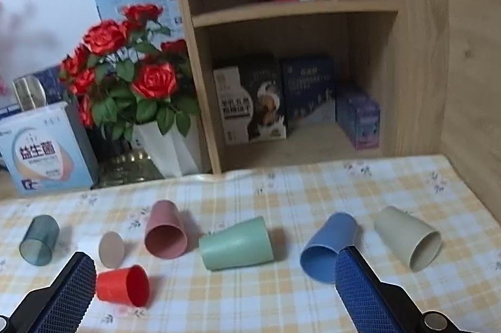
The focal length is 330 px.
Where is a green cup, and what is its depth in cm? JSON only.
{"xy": [242, 245], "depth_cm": 47.1}
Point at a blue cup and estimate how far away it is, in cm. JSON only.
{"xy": [338, 233], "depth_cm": 43.6}
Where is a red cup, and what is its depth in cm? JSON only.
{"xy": [126, 286], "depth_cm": 42.9}
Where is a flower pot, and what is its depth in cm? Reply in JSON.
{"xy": [177, 155], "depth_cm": 71.8}
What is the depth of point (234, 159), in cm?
84.7
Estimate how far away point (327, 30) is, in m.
0.853
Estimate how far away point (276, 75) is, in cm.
80.9
